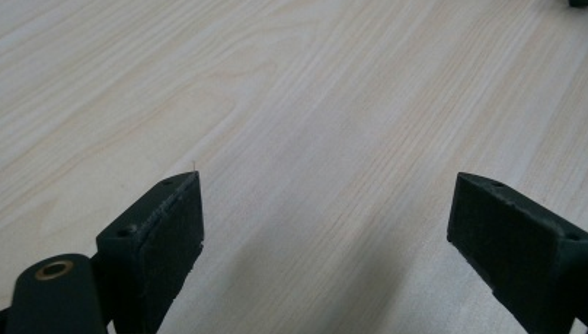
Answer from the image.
Input: Can you tell if pixel x=261, y=174 is more than 6 cm away from the camera? Return a boolean.
Output: True
Input: From pixel x=457, y=54, how far is pixel x=24, y=118? (Unit: centimeters)
Output: 22.2 cm.
Input: Tell me the distance from the viewpoint to pixel x=457, y=54. (Unit: centimeters)
Output: 16.5 cm.
